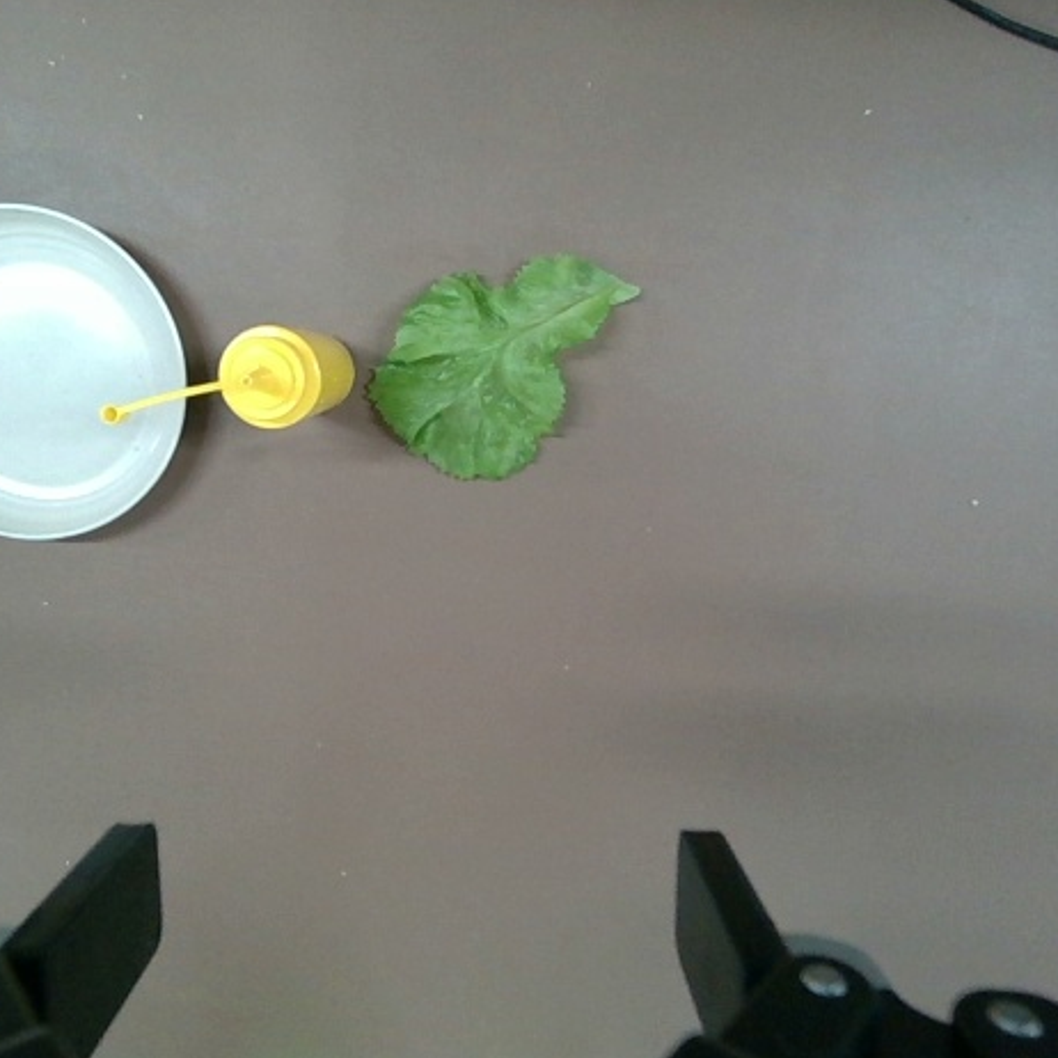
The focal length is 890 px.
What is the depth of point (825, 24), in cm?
51.3
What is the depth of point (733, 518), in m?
0.568
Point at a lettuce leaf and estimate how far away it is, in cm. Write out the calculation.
Position in the image: (470, 388)
Edge pixels: (426, 456), (550, 258)
Size in the image = √((550 − 426)² + (456 − 258)²) = 234 px
Physical size ≈ 14.1 cm
Distance = focal length × physical size / size in the image = 890 × 14.1 / 234 = 53.6 cm
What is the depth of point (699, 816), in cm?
60.7
